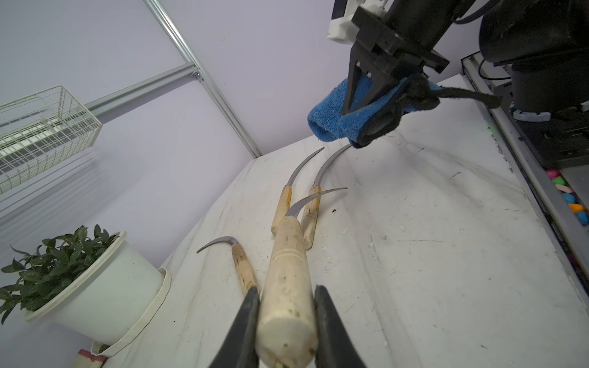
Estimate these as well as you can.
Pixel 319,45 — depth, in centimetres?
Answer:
59.1
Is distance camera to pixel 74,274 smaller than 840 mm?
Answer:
yes
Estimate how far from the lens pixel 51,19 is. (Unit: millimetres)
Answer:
497
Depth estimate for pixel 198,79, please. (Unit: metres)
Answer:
0.789
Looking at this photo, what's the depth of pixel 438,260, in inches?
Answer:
7.8
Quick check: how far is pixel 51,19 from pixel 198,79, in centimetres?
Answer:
37.1
